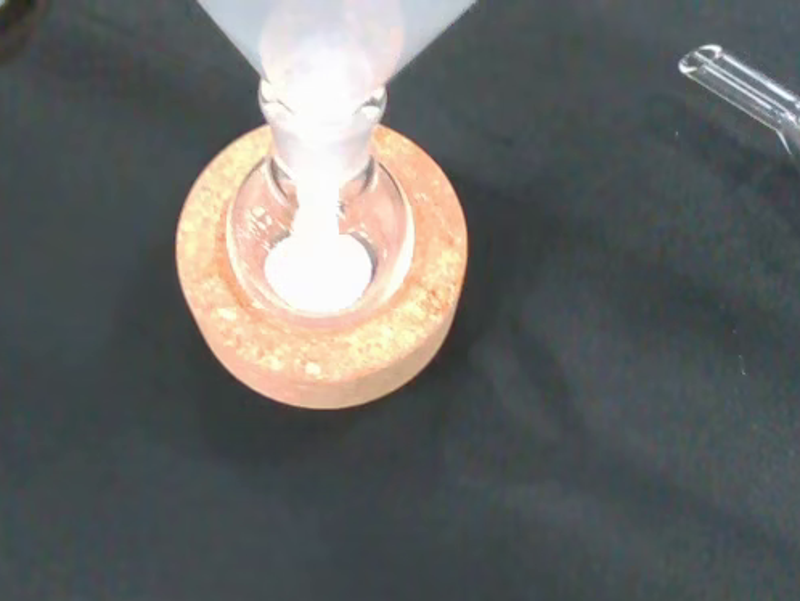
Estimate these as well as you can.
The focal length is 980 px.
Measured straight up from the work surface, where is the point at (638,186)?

Roughly 0 centimetres.

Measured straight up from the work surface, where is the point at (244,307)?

Roughly 3 centimetres.

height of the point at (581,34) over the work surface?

Roughly 0 centimetres.

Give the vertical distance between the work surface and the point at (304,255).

Roughly 4 centimetres.

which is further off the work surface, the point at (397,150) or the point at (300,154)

The point at (300,154).

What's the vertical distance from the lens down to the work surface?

Roughly 27 centimetres.

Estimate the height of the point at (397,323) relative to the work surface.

Roughly 3 centimetres.

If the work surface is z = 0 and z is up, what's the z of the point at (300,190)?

Roughly 7 centimetres.

